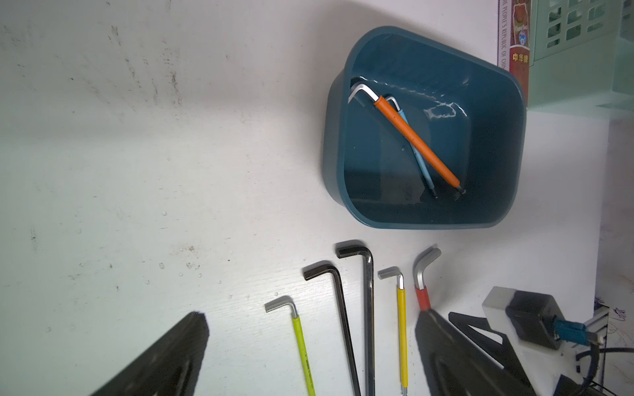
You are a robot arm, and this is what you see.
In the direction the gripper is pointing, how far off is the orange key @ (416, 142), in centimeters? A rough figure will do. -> 20 centimeters
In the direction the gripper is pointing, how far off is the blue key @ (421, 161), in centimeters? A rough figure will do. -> 21 centimeters
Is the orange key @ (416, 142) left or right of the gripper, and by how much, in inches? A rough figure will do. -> right by 5 inches
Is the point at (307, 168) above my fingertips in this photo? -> yes
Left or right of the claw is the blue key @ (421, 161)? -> right
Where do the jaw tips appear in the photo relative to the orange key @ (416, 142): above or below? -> below
